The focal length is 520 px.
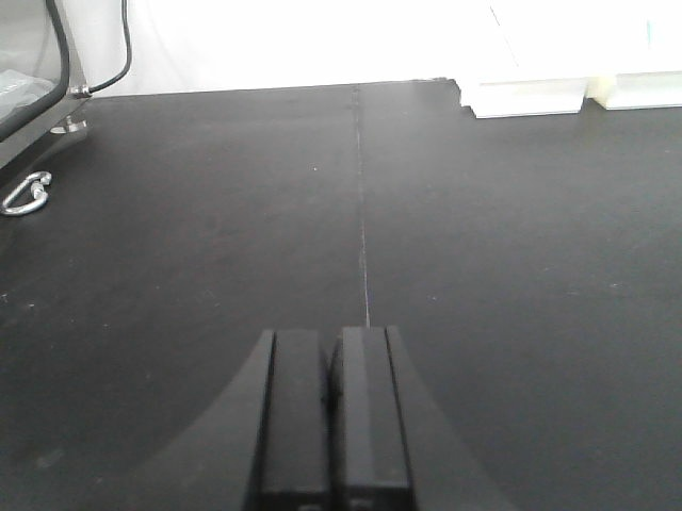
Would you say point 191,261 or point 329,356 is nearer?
point 329,356

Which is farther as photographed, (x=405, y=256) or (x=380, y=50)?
(x=380, y=50)

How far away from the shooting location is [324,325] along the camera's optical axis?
1.178 ft

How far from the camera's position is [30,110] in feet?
2.044

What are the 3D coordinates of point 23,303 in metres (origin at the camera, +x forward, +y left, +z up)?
(0.404, 0.233, -0.055)

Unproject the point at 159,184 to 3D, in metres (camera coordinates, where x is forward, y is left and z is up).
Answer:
(0.575, 0.185, 0.052)

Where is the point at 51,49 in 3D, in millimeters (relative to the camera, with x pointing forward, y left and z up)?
(707, 370, 244)

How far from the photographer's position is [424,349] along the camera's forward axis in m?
0.331

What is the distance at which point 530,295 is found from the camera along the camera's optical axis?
1.210ft

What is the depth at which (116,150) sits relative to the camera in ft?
2.219

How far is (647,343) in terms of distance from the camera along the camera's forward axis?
1.059 feet

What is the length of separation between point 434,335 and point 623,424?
0.370ft

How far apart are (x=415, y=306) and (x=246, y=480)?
308 millimetres

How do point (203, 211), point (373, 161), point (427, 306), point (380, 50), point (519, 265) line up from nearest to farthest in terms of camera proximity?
point (427, 306) → point (519, 265) → point (203, 211) → point (373, 161) → point (380, 50)

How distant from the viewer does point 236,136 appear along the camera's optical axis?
0.687 meters

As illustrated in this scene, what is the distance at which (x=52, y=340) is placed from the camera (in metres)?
0.366

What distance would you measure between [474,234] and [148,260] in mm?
275

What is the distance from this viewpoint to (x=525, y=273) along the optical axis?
15.40 inches

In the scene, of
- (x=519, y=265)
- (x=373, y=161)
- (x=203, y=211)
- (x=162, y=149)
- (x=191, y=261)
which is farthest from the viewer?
(x=162, y=149)

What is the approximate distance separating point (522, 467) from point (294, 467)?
223 millimetres

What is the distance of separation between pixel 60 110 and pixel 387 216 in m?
0.485

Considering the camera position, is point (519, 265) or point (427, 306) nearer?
point (427, 306)

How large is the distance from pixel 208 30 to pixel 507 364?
722mm
